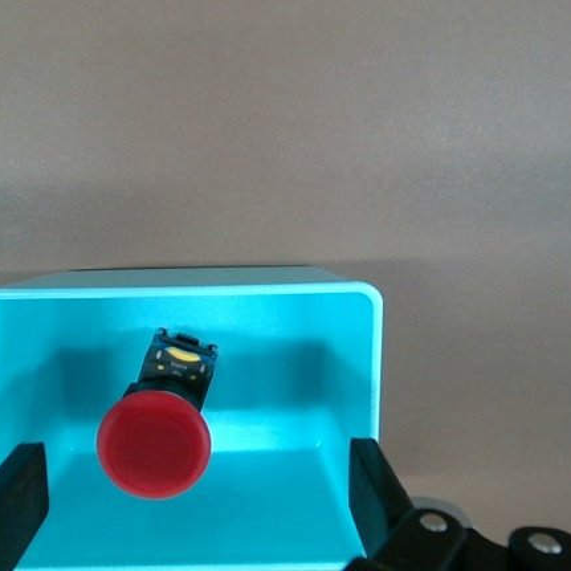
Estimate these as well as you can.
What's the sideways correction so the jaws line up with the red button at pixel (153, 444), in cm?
1.6 centimeters left.
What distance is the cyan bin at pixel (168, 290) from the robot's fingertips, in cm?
My estimate: 5.4 centimeters.
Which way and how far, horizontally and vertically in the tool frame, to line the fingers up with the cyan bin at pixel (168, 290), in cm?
It's 1.1 centimeters left and 5.0 centimeters up.
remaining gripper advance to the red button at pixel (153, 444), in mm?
Looks like 5 millimeters.
